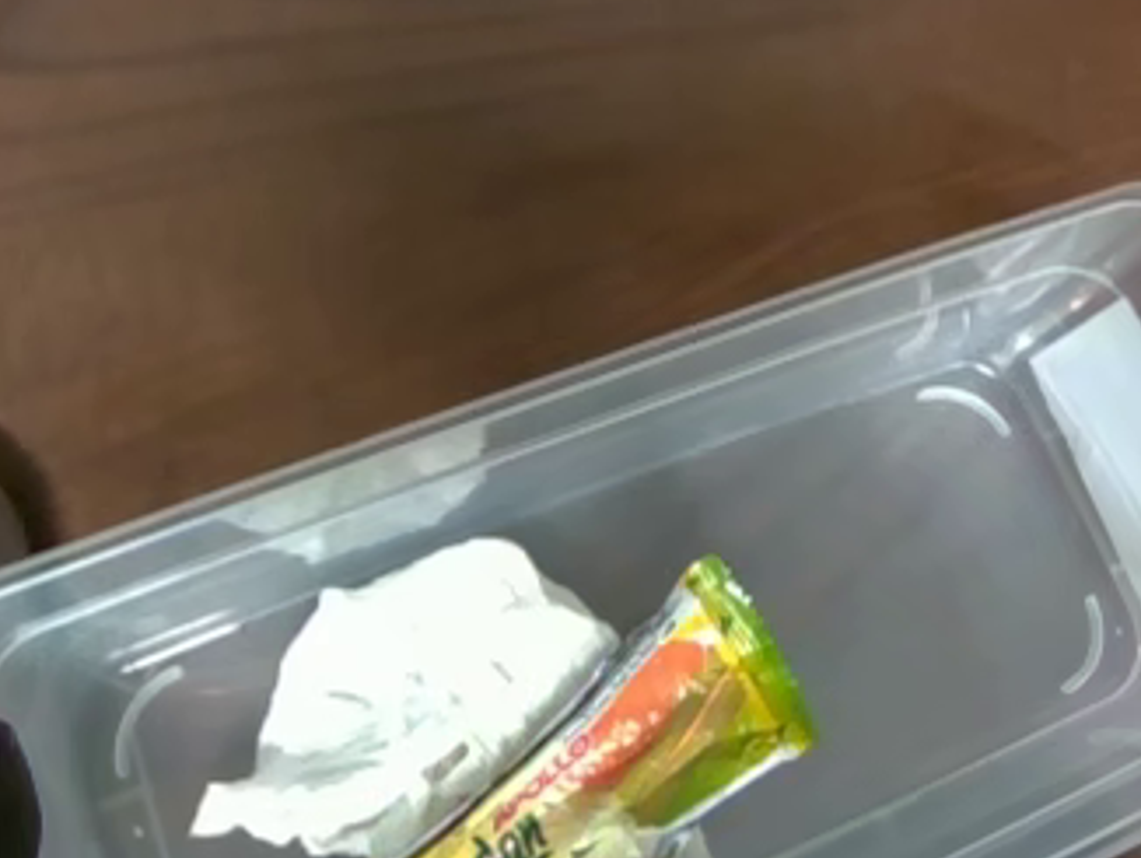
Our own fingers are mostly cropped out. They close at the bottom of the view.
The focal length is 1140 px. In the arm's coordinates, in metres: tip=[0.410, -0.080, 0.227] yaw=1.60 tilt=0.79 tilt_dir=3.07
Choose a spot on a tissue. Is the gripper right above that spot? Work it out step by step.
Tissue: pixel (411, 695)
Going straight down, the gripper lands at: (493, 820)
Offset right in the picture ≈ -0.022 m
Offset up in the picture ≈ 0.031 m
Picture right, in the arm's axes = (cos(yaw), sin(yaw)) = (cos(1.60), sin(1.60)) = (-0.029, 1.000)
Picture up, in the arm's axes = (-sin(yaw), cos(yaw)) = (-1.000, -0.029)
Move = offset right × picture right + offset up × picture up = -0.022 × (-0.029, 1.000) + 0.031 × (-1.000, -0.029) = (-0.030, -0.023) m
Goal = tip + move = (0.410, -0.080) + (-0.030, -0.023) = (0.380, -0.103) m
Length of the move = √((-0.030)² + (-0.023)²) = 0.038 m
Lined up (within 0.02 m)? 0.038 ≥ 0.02, so no
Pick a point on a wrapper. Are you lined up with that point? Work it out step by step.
Wrapper: pixel (582, 796)
Going straight down, the gripper lands at: (493, 820)
Offset right in the picture ≈ 0.021 m
Offset up in the picture ≈ 0.006 m
Picture right, in the arm's axes = (cos(yaw), sin(yaw)) = (cos(1.60), sin(1.60)) = (-0.029, 1.000)
Picture up, in the arm's axes = (-sin(yaw), cos(yaw)) = (-1.000, -0.029)
Move = offset right × picture right + offset up × picture up = 0.021 × (-0.029, 1.000) + 0.006 × (-1.000, -0.029) = (-0.007, 0.021) m
Goal = tip + move = (0.410, -0.080) + (-0.007, 0.021) = (0.403, -0.059) m
Length of the move = √((-0.007)² + 0.021²) = 0.022 m
Lined up (within 0.02 m)? 0.022 ≥ 0.02, so no
